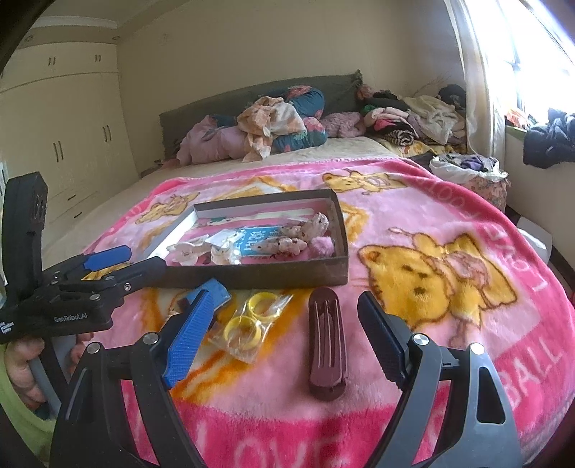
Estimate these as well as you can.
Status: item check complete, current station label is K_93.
Compute the norm of the vector from the point @ (327, 345) to the point at (249, 416). Answer in millimetres. No need to be exact. Leave out the unit.
Answer:
90
What is the depth value of the pink blanket @ (449, 223) (millimetres)? No need to be exact. Leave out the unit.
Answer:
299
Looking at this photo, what's the depth of the point @ (327, 345) (millimetres)? No need to be exact. Leave out the unit.
Answer:
171
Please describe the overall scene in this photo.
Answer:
A bedroom is shown with a bed covered by a pink, flower-patterned cover, and a tray and several small items lie on top of it. Black gripper parts with blue pieces reach in from the left and bottom. Piles of clothes and fabric sit towards the back, with pale cupboards on the left and a bright window on the right.
distance the point at (364, 415) and the pink blanket @ (449, 223)
Answer in millimetres. No need to be exact. Leave out the unit.
Answer:
325
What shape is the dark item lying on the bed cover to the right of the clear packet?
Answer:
It is long and narrow with rounded ends.
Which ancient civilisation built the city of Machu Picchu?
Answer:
Machu Picchu was built by the Inca.
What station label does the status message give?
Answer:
K_93
